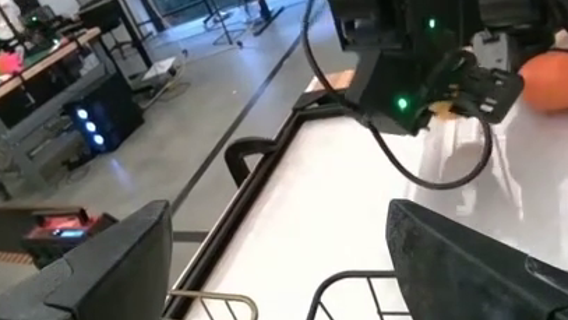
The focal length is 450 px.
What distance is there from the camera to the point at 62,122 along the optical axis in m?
3.312

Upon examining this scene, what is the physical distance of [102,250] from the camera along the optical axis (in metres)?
0.075

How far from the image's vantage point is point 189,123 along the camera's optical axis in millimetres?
3145

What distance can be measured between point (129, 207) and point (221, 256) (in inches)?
80.49

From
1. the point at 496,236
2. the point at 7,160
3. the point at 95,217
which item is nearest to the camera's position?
the point at 496,236

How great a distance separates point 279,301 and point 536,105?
0.386 meters

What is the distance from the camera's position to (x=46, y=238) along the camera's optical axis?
177.3 centimetres

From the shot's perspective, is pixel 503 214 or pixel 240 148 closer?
pixel 503 214

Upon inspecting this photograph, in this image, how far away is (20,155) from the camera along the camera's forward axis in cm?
292.1

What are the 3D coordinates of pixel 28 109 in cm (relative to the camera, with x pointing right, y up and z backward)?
(-188.0, 36.7, -312.5)

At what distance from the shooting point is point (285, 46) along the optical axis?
12.059 ft

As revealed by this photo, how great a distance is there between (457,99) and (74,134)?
336.3cm

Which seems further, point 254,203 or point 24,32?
point 24,32

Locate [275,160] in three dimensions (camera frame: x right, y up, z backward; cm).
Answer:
(-1.6, 0.0, -73.1)

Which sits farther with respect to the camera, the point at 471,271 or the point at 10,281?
the point at 10,281

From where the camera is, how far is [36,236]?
1828mm

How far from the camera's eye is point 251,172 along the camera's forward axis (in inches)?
27.60

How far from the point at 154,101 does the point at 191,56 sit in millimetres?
886

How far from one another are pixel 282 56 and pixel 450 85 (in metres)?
3.142

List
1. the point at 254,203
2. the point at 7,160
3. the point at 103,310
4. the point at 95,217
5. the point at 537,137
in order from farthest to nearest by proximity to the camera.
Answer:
the point at 7,160
the point at 95,217
the point at 254,203
the point at 537,137
the point at 103,310

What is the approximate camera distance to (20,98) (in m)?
3.086

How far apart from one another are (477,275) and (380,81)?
35.9 centimetres

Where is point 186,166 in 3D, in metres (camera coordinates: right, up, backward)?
(-0.579, -0.041, -2.614)
